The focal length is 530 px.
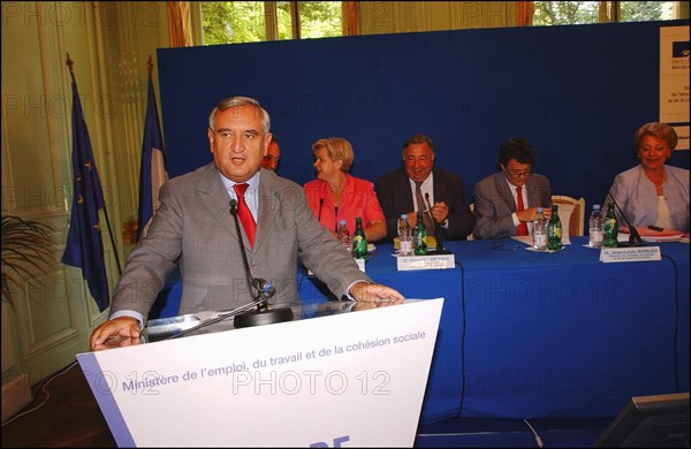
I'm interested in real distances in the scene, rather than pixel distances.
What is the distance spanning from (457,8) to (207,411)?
5.81 metres

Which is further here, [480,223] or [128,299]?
[480,223]

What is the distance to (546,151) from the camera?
181 inches

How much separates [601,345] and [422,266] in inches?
35.4

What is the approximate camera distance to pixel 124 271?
1529 millimetres

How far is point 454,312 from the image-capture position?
2.43 meters

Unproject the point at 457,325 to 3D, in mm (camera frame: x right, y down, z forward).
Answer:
(514, 461, 2447)

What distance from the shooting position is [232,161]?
5.79 feet

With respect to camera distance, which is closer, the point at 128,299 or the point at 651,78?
the point at 128,299

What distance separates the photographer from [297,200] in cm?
189

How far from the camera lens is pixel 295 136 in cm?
457

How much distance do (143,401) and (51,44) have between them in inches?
154

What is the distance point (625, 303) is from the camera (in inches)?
95.5

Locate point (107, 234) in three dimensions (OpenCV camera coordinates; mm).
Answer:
(-2116, 87, 4758)

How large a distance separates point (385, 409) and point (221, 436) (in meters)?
0.30

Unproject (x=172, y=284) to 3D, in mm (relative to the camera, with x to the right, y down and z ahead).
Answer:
(-783, 273, 2416)

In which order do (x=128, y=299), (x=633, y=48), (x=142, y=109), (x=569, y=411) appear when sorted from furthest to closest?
(x=142, y=109)
(x=633, y=48)
(x=569, y=411)
(x=128, y=299)

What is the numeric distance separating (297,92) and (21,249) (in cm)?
237

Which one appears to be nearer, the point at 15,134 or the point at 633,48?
the point at 15,134

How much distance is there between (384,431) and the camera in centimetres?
100

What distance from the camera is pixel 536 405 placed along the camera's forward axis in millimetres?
2514

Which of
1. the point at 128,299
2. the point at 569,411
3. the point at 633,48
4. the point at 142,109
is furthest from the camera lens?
the point at 142,109

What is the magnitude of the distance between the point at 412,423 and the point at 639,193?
2720 millimetres
